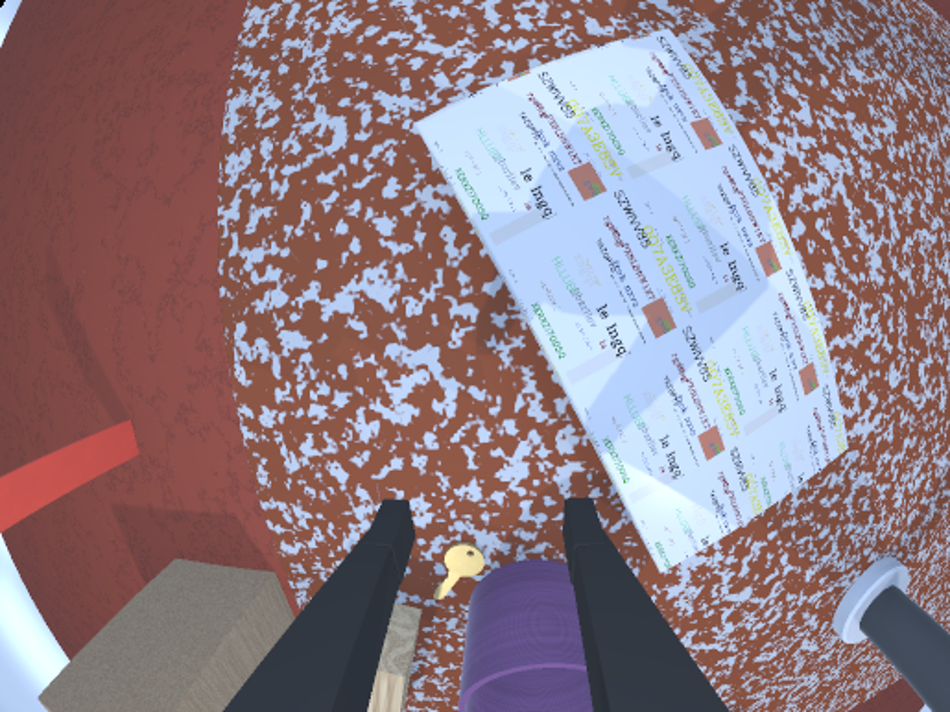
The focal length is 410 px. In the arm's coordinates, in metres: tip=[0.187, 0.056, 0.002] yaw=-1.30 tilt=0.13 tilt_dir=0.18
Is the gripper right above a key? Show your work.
Key: pixel (460, 565)
Going straight down, the gripper lands at: (494, 444)
Gap right in the picture ~ -0.023 m
Gap up in the picture ~ -0.071 m
Picture right, in the arm's axes = (cos(yaw), sin(yaw)) = (cos(-1.30), sin(-1.30)) = (0.267, -0.964)
Picture up, in the arm's axes = (-sin(yaw), cos(yaw)) = (0.964, 0.267)
Move = gap right * picture right + gap up * picture up = -0.023 * (0.267, -0.964) + (-0.071) * (0.964, 0.267) = (-0.075, 0.003) m
New position = tip + move = (0.187, 0.056) + (-0.075, 0.003) = (0.112, 0.059) m
Length of the move = sqrt((-0.075)**2 + 0.003**2) = 0.075 m
Lined up (within 0.02 m)? 0.075 >= 0.02, so no
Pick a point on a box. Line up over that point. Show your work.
Box: pixel (650, 281)
Going straight down, the gripper lands at: (494, 444)
Gap right in the picture ~ 0.061 m
Gap up in the picture ~ 0.078 m
Picture right, in the arm's axes = (cos(yaw), sin(yaw)) = (cos(-1.30), sin(-1.30)) = (0.267, -0.964)
Picture up, in the arm's axes = (-sin(yaw), cos(yaw)) = (0.964, 0.267)
Move = gap right * picture right + gap up * picture up = 0.061 * (0.267, -0.964) + 0.078 * (0.964, 0.267) = (0.091, -0.038) m
New position = tip + move = (0.187, 0.056) + (0.091, -0.038) = (0.278, 0.018) m
Length of the move = sqrt(0.091**2 + (-0.038)**2) = 0.099 m
Already lined up (within 0.02 m)? 0.099 >= 0.02, so no
